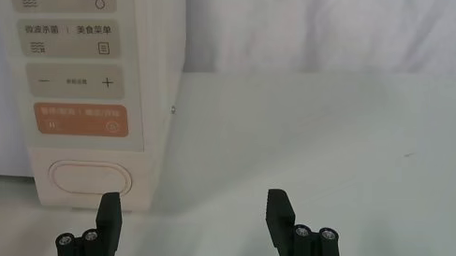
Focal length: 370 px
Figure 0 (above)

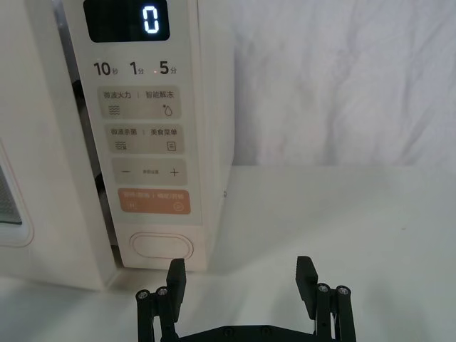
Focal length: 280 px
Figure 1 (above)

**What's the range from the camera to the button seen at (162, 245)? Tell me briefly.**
It's about 24.3 centimetres away.

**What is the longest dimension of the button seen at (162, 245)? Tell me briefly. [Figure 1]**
I'd say 5.6 centimetres.

